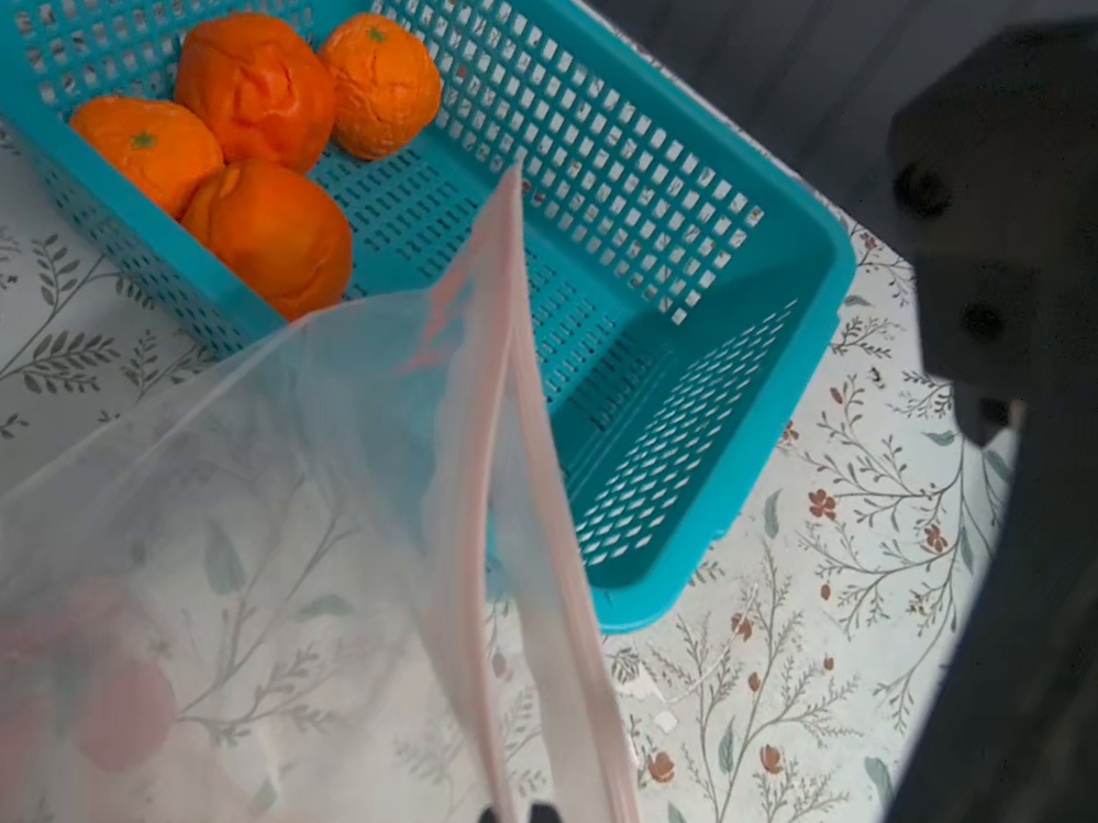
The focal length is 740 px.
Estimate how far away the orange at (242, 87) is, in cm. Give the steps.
Real size: about 7.3 cm
Endpoints: (177, 80), (334, 99)
Size in pixels = sqrt((334 - 177)^2 + (99 - 80)^2) = 158 px
Distance = focal length * real size / size in pixels = 740 * 7.3 / 158 = 34.2 cm
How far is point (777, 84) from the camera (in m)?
0.619
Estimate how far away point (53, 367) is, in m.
0.315
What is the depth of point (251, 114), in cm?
34.7
